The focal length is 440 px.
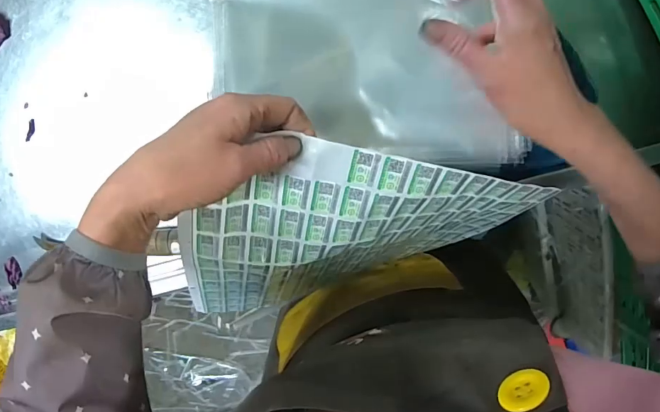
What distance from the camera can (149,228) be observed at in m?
0.233

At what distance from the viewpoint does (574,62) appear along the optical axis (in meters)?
0.351

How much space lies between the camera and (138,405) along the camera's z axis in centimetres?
24.0

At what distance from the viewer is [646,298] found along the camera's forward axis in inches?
9.76

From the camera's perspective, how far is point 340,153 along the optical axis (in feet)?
0.892

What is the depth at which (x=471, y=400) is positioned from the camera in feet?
0.568

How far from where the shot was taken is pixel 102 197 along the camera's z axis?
8.23 inches

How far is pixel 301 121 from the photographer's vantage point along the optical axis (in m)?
0.270

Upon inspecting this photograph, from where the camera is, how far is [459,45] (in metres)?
0.222

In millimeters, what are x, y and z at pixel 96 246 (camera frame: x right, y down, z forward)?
(-123, 20, 206)
